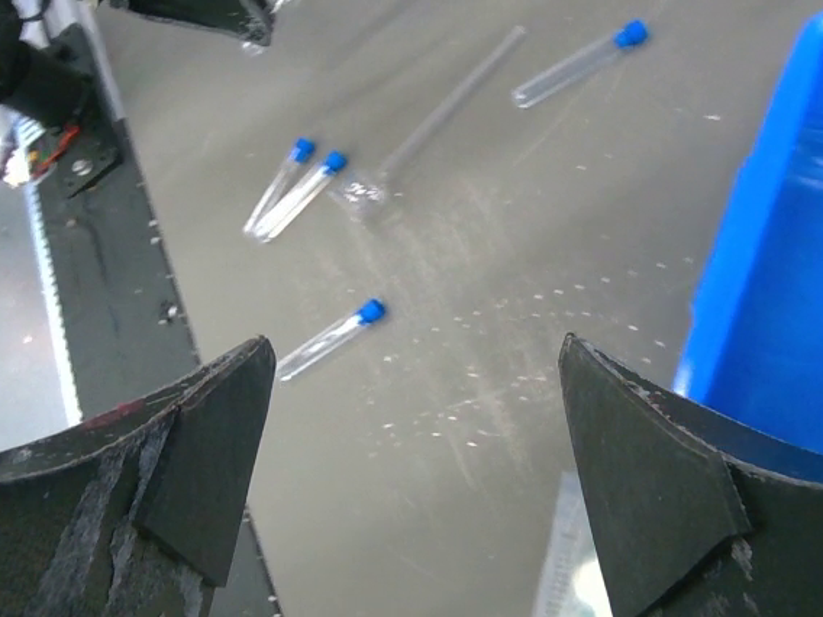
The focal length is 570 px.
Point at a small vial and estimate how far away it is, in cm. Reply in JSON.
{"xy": [596, 55], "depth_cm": 35.8}
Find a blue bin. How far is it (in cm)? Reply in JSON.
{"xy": [788, 351], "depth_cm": 27.5}
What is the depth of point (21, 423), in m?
0.46
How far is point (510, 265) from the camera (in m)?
0.35
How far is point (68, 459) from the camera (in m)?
0.07
